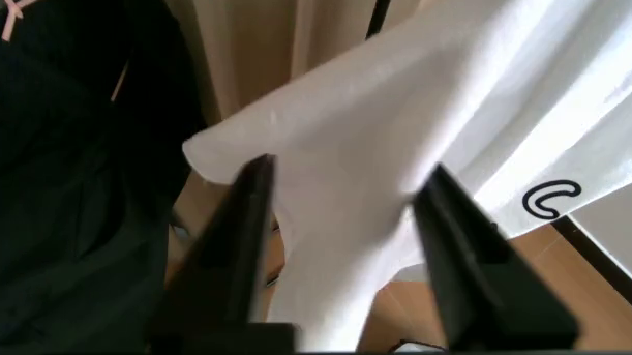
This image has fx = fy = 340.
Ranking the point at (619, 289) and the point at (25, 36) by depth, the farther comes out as the point at (619, 289).
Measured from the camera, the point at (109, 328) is 38.4 centimeters away.
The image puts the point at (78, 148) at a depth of 27.2 centimeters.
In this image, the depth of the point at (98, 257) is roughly 30.8 centimeters.
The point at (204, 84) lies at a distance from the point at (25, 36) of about 38.0 centimeters.
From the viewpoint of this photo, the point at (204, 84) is 63.0 centimeters away.
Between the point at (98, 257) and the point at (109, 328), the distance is 13.2 centimeters.
